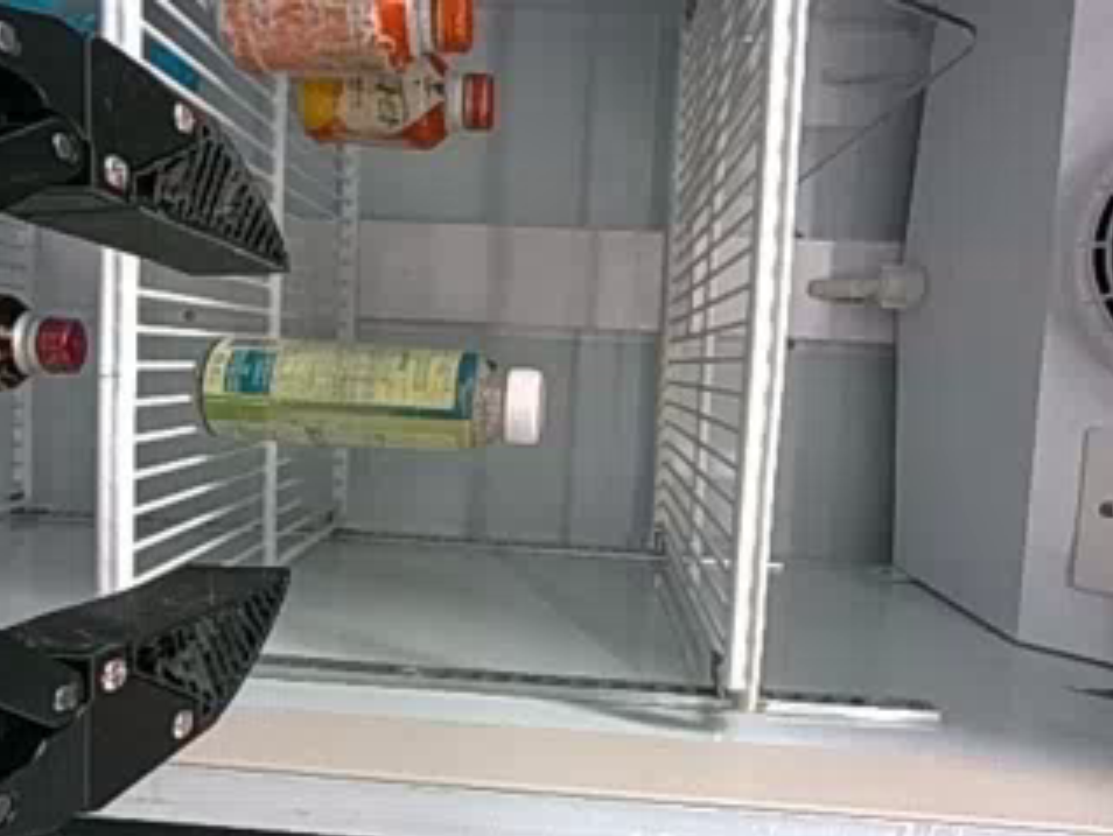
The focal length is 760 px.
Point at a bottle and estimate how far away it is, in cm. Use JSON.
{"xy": [330, 393], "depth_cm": 39.3}
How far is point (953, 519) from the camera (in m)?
0.542
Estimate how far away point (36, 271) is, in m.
0.674
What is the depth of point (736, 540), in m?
0.320
